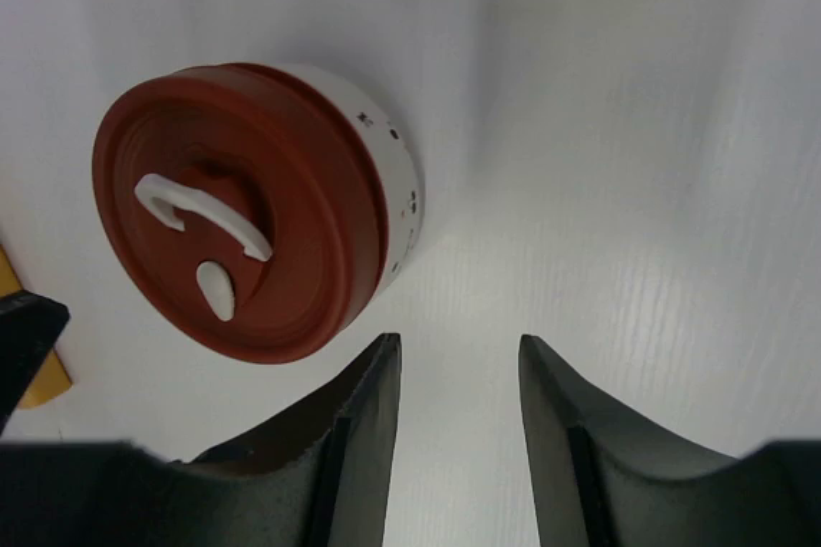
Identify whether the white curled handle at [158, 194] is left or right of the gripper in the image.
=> Looks like left.
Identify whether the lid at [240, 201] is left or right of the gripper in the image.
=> Looks like left.
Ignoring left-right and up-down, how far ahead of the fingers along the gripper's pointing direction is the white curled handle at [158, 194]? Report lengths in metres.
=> Around 0.058m forward.
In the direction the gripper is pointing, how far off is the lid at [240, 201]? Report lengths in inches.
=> That'd be 2.4in.
